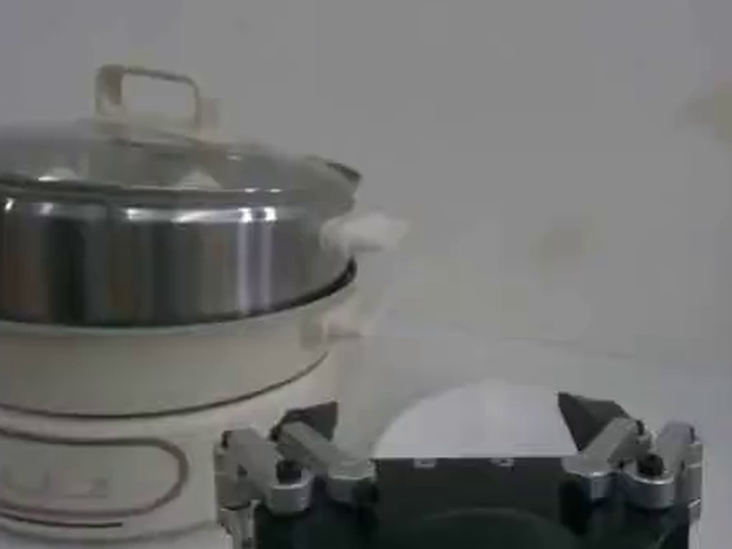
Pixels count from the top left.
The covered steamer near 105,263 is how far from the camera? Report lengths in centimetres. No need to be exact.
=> 28 centimetres
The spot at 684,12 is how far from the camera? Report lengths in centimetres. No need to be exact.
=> 56 centimetres
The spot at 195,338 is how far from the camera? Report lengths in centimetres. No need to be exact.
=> 31 centimetres
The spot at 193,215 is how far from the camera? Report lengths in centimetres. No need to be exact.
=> 29 centimetres
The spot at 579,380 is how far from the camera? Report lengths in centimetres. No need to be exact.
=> 60 centimetres
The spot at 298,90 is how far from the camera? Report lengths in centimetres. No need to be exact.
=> 71 centimetres
